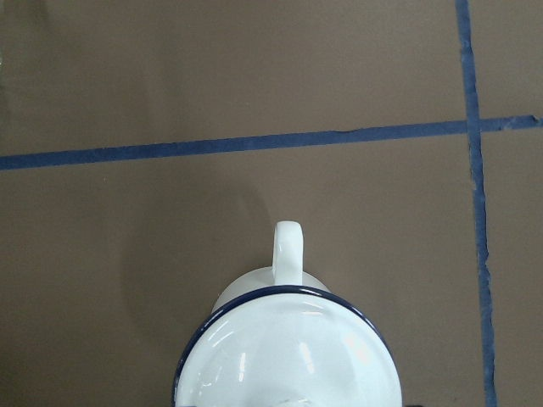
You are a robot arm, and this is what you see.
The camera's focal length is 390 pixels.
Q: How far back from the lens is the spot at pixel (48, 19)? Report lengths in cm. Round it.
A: It's roughly 27 cm from the lens.
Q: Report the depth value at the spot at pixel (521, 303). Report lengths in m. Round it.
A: I'd say 0.29 m.
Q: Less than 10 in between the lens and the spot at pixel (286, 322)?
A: Yes.
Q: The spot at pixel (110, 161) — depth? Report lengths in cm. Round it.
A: I'd say 28 cm.
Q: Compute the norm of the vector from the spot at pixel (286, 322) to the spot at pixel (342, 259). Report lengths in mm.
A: Around 123 mm.
